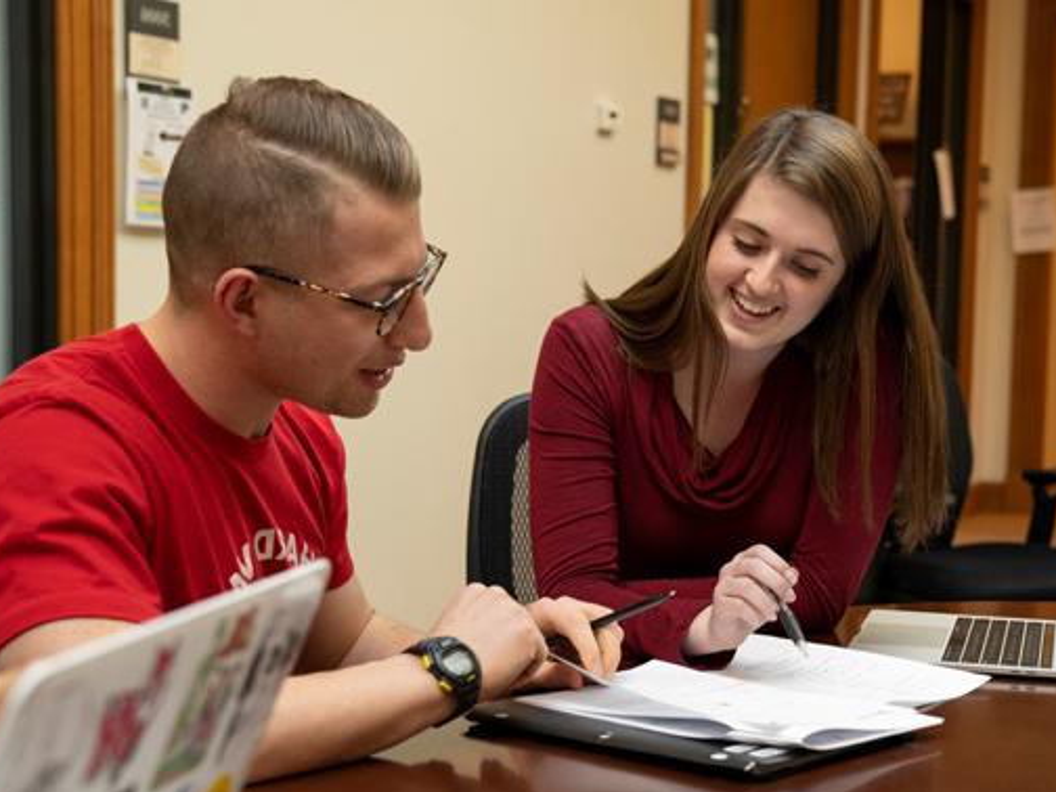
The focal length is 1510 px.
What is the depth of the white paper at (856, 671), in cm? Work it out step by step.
Endpoints: (734, 655), (971, 692)
True size ≈ 23.3 cm
Size in the image = √((971 - 734)² + (692 - 655)²) = 240 px
Depth = focal length × true size / size in the image = 1510 × 23.3 / 240 = 146.6 cm
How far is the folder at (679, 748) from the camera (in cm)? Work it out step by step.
Endpoints: (469, 717), (838, 757)
True size ≈ 28.7 cm
Size in the image = √((838 - 469)² + (757 - 717)²) = 371 px
Depth = focal length × true size / size in the image = 1510 × 28.7 / 371 = 116.8 cm
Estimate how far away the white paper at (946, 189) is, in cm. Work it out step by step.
Endpoints: (940, 147), (950, 221)
True size ≈ 31.1 cm
Size in the image = √((950 - 940)² + (221 - 147)²) = 75 px
Depth = focal length × true size / size in the image = 1510 × 31.1 / 75 = 626.1 cm
